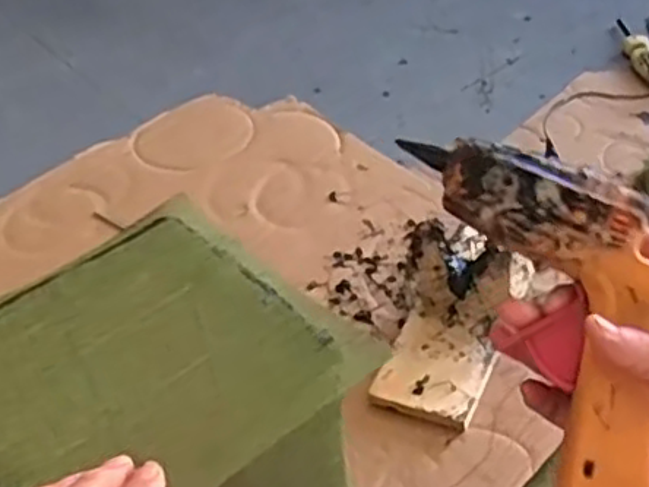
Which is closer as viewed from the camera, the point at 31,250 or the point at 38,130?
the point at 31,250

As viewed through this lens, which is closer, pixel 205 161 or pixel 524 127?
pixel 205 161

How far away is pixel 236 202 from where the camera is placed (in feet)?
2.791

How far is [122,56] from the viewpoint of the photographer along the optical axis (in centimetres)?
169.5

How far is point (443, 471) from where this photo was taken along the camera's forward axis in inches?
24.45

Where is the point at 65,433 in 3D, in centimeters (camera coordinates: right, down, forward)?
(-10.2, 7.7, 38.6)

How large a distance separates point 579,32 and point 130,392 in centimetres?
146.8

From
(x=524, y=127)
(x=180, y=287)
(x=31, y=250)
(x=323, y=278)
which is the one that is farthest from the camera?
(x=524, y=127)

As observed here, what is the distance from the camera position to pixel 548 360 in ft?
1.360

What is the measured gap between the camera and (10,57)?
5.786 feet

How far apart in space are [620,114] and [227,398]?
1.210 metres

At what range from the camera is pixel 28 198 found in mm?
908

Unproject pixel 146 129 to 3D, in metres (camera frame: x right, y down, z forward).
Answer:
(-0.177, -0.119, 0.942)

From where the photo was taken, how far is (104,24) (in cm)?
181.0

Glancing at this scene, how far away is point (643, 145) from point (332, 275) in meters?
0.811

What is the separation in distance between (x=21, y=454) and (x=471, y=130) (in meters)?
1.185

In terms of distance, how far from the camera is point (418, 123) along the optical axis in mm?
1504

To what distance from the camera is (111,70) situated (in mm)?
1641

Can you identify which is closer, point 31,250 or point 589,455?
point 589,455

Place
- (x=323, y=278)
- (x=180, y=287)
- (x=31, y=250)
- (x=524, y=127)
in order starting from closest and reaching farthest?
(x=180, y=287) → (x=323, y=278) → (x=31, y=250) → (x=524, y=127)

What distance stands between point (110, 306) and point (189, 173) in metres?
0.469

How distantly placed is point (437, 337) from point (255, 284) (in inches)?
11.30

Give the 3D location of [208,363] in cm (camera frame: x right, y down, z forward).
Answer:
(-4.8, 5.2, 40.1)
